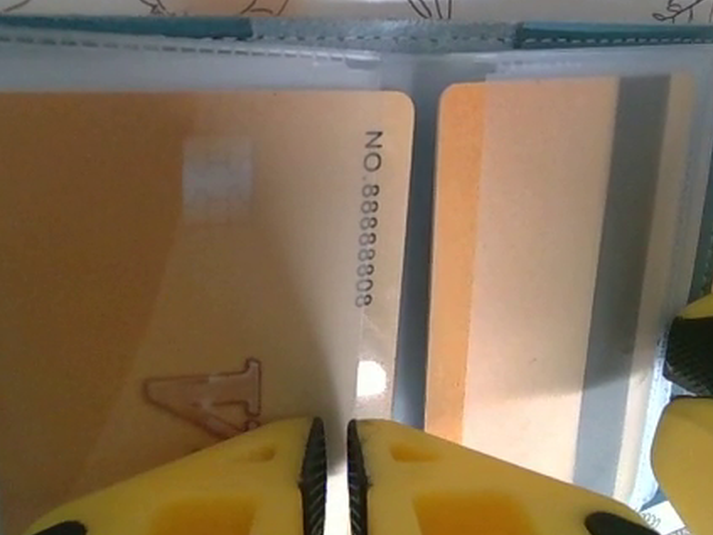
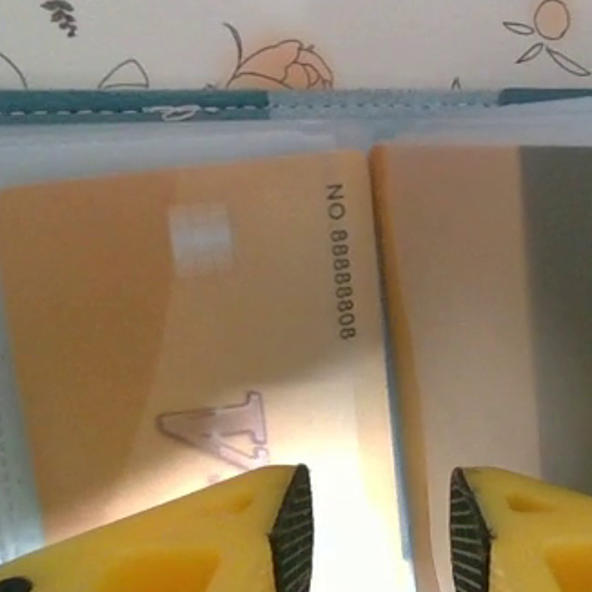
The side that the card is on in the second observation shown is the right.
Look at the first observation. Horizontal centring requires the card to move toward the right.
